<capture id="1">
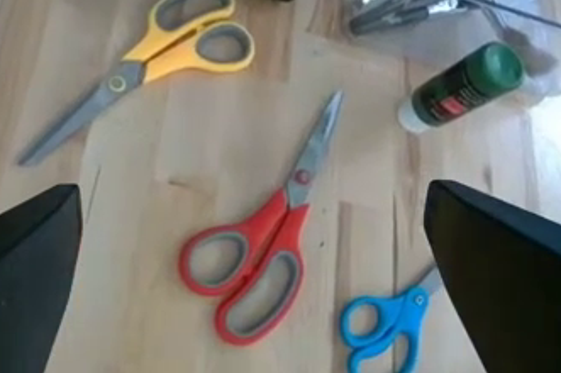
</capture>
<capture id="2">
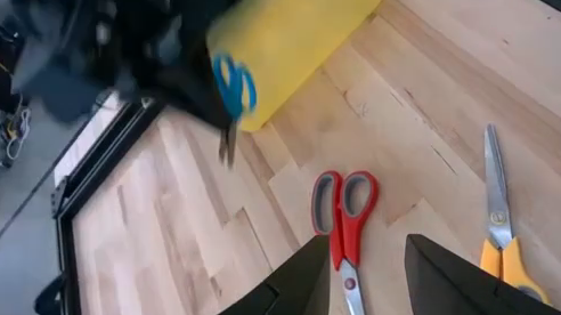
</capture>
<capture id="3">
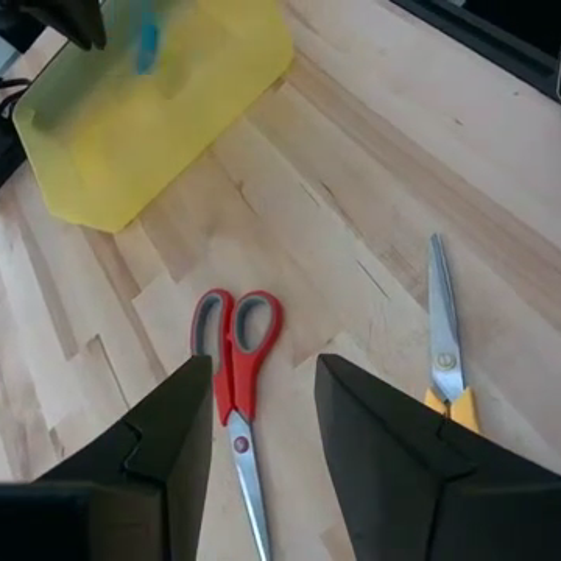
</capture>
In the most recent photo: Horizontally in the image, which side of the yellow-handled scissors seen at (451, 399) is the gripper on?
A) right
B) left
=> B) left
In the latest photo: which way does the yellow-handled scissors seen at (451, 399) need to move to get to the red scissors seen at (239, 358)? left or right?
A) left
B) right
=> A) left
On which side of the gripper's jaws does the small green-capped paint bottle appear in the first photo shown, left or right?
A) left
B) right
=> B) right
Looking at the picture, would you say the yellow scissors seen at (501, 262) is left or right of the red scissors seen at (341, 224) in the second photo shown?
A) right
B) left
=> A) right
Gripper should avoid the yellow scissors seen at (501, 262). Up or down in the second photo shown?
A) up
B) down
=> A) up
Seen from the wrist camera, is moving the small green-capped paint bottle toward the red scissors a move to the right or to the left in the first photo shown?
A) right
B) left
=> B) left
